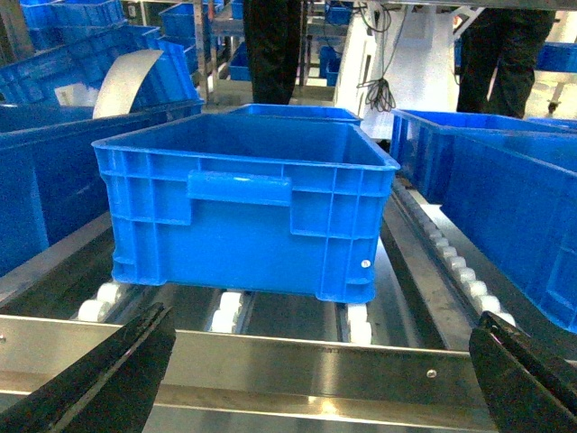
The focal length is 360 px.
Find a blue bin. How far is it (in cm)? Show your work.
Pixel: (293, 189)
Edges: (108, 191), (381, 216)
Size in the image = √((381 - 108)² + (216 - 191)²) = 274 px
Real size ≈ 29.6 cm
Distance = focal length · real size / size in the image = 360 · 29.6 / 274 = 38.9 cm
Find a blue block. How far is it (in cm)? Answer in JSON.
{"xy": [511, 193], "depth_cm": 49.5}
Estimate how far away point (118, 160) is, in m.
0.372
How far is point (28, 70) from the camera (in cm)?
76.9
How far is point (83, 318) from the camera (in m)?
0.390
